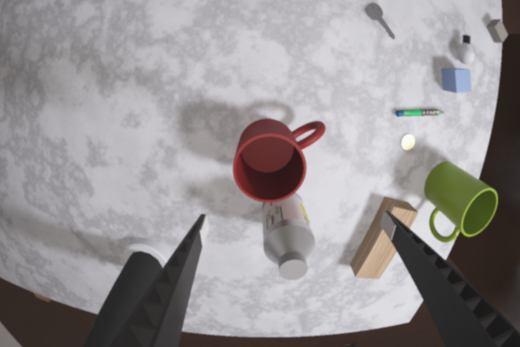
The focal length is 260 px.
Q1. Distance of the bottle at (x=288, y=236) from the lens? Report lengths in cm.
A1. 26.7

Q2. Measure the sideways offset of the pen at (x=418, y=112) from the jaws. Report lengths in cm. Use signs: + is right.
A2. 19.8

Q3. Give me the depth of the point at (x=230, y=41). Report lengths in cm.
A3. 27.8

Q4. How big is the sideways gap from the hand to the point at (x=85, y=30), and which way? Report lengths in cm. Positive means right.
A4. -27.0

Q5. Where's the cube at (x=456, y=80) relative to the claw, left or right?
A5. right

